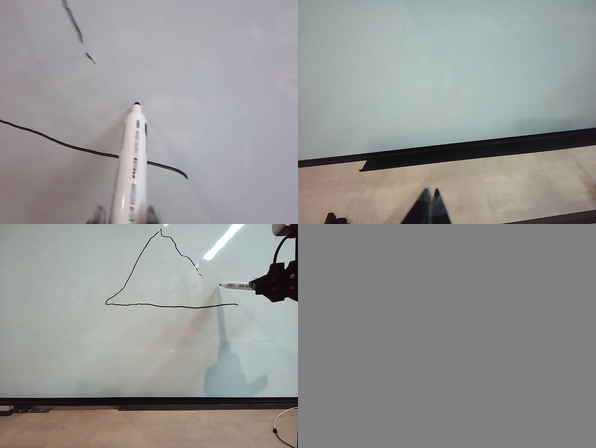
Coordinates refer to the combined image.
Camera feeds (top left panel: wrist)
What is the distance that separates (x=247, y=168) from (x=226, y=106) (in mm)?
47

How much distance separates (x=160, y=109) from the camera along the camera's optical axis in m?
0.198

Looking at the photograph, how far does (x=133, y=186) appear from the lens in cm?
11.0

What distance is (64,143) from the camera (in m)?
0.232

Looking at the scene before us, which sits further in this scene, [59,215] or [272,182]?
[59,215]

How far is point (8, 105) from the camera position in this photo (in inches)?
9.49

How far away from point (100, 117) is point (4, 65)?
103mm

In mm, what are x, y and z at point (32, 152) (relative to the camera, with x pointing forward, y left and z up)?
(245, 108, -38)

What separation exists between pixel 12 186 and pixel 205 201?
188mm

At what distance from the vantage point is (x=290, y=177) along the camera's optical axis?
0.180 m

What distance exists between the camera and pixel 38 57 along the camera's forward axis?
0.224m

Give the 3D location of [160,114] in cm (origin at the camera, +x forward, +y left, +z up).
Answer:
(19.9, -0.8, -0.2)

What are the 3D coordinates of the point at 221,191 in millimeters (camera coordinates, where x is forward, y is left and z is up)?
(198, -54, -59)

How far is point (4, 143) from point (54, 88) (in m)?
0.083

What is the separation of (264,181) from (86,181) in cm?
14.6

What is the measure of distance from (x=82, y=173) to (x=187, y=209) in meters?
0.095

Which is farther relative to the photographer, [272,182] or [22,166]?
[22,166]

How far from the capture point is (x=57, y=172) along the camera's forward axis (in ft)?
0.794

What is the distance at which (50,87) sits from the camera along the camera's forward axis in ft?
0.734

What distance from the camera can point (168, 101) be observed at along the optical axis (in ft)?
0.641
